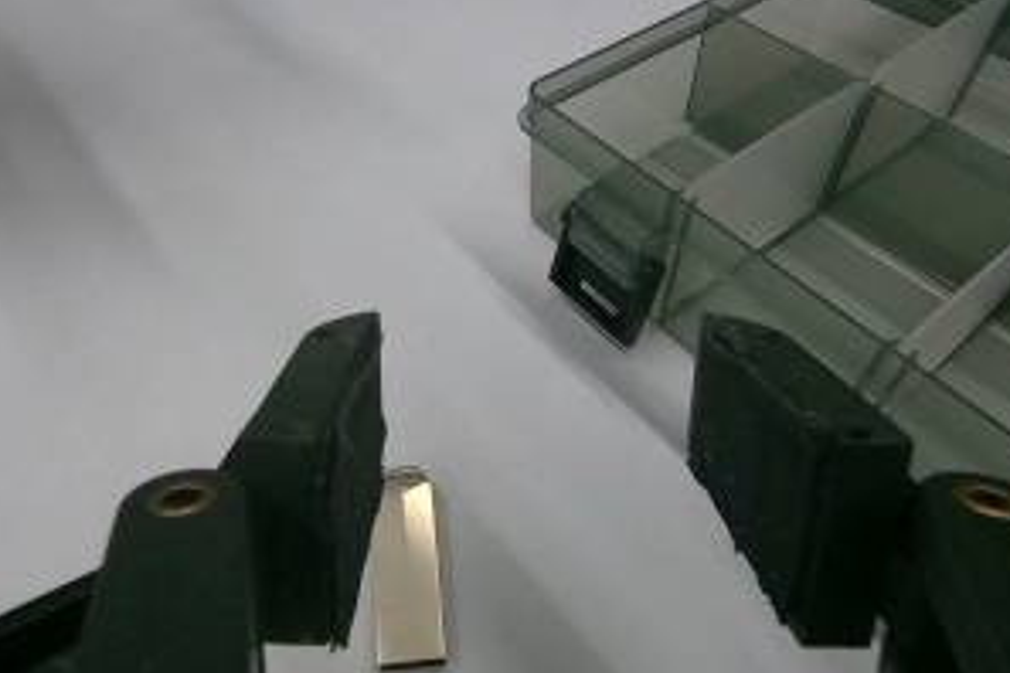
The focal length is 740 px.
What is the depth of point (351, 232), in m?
0.20
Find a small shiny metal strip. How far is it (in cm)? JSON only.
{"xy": [409, 552], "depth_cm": 14.5}
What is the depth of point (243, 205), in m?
0.21
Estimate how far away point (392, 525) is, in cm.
14.8
